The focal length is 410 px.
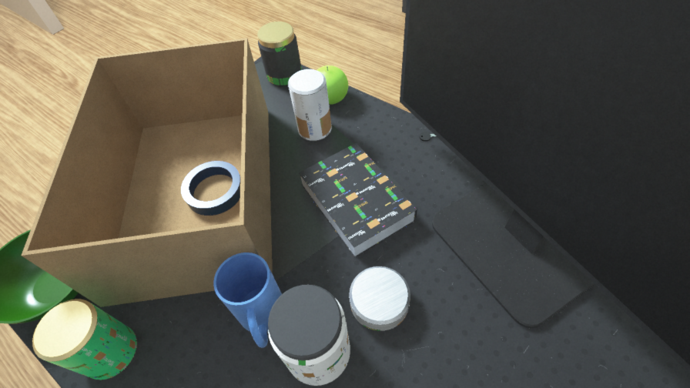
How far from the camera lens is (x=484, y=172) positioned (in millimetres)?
602

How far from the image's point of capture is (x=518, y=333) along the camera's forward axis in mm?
556

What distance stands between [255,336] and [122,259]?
195mm

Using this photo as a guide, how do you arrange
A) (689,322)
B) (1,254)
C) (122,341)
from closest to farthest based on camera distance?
(689,322), (122,341), (1,254)

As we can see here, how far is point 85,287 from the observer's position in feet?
1.828

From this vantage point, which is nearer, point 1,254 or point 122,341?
point 122,341

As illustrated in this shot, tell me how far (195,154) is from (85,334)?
1.266ft

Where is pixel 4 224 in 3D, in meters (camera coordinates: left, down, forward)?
(1.238, 0.110, 1.479)

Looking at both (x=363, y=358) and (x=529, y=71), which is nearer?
(x=529, y=71)

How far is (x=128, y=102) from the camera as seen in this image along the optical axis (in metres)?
0.773

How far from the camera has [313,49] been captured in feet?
6.502

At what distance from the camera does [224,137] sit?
80.0 cm

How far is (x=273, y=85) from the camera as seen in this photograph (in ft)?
2.915

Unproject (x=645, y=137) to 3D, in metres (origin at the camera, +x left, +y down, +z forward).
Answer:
(-0.270, -0.051, 0.366)

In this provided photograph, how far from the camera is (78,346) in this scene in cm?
47.1

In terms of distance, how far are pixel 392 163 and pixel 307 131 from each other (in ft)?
0.554

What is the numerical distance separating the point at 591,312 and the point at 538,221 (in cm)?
15.4

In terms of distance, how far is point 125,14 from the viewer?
2271 mm

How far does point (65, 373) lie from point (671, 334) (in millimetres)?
754

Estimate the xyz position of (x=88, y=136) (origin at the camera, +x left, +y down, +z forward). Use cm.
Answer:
(39.9, -8.9, 63.3)

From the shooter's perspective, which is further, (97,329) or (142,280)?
(142,280)

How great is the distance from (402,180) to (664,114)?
16.30 inches

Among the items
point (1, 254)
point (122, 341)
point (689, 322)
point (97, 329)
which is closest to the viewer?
point (689, 322)
